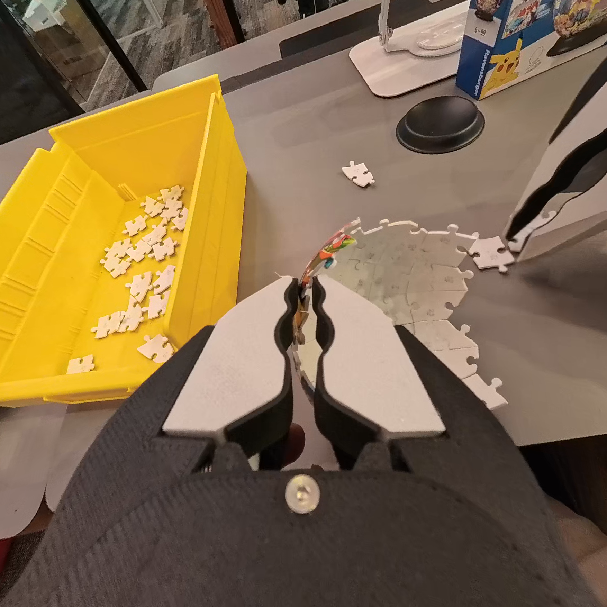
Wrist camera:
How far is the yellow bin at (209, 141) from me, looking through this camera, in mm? It's 239mm away.
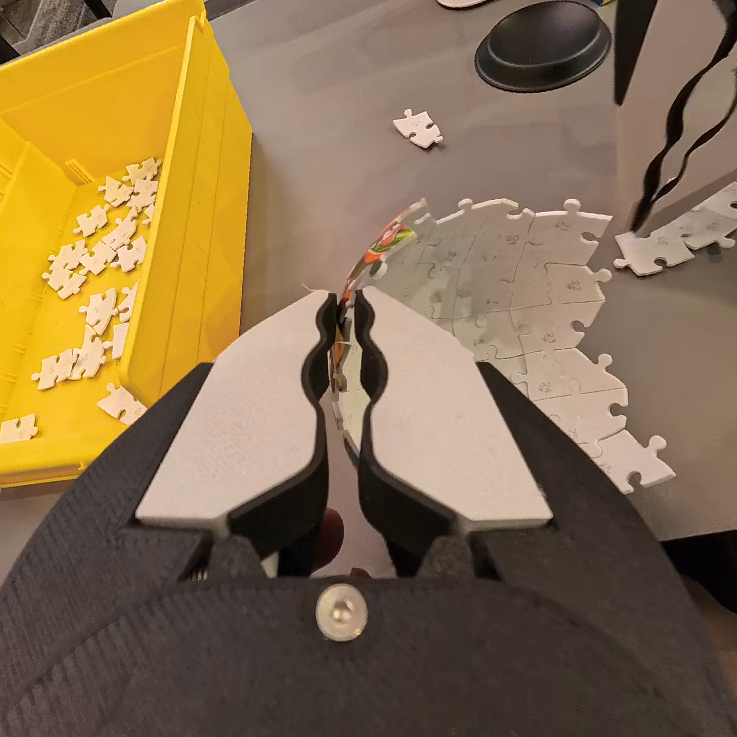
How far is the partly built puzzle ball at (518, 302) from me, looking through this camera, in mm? It's 194mm away.
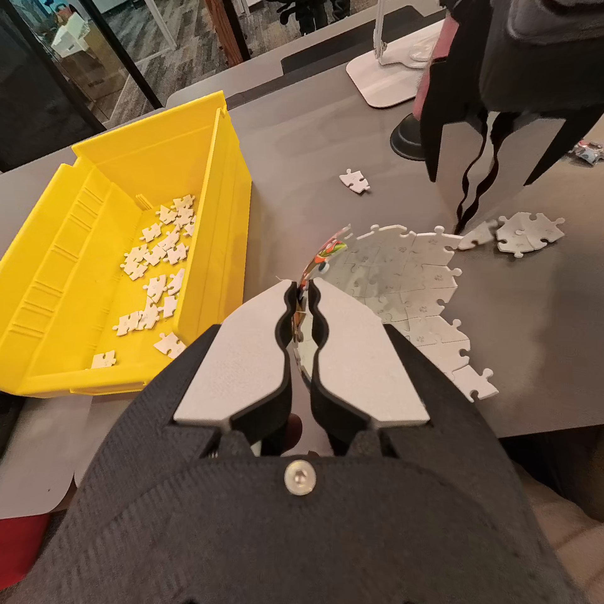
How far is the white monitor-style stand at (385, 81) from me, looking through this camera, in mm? It's 374mm away.
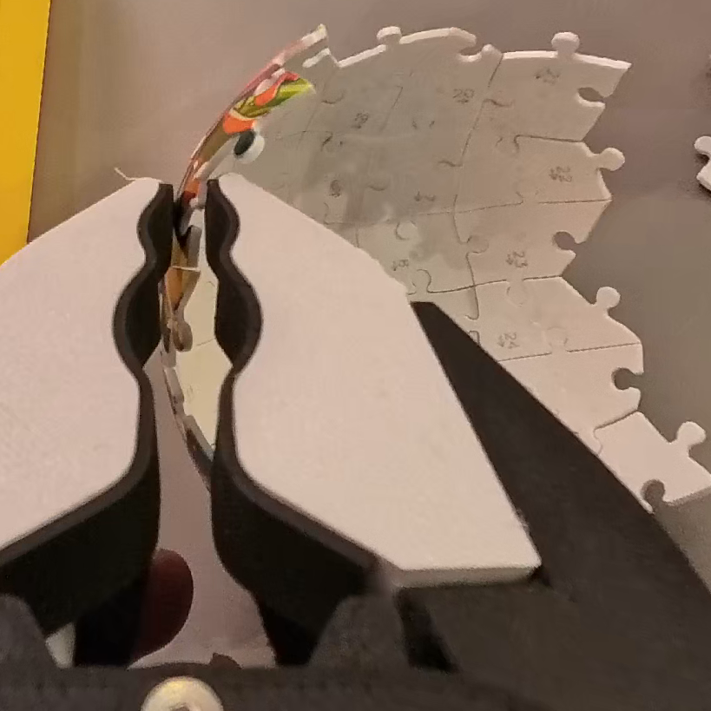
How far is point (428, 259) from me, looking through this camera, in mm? It's 217mm away.
